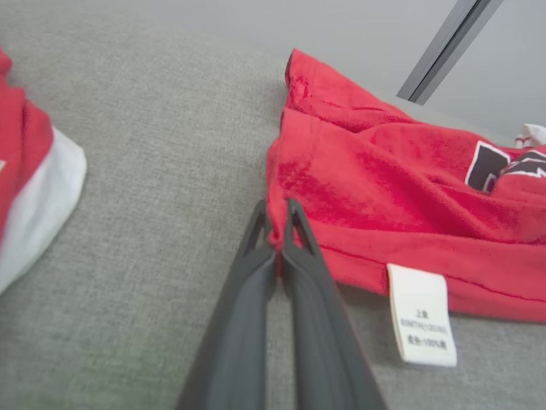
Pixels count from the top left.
Based on this photo, what's the distance between pixel x=165, y=270 and pixel x=425, y=293 (cm)? Round it. 10cm
Does the camera see pixel x=534, y=318 from a shorter distance than pixel x=425, y=293? No
Let me know the depth of pixel x=165, y=270. In cm, please. Round it. 12cm
I'd like the distance from the camera to pixel x=218, y=155. In cm, please. Round it. 16cm
In this picture, how far from the camera is pixel x=93, y=182 (cm)? Round it. 13cm
Distance from camera to pixel x=321, y=198: does it exceed 20cm? No
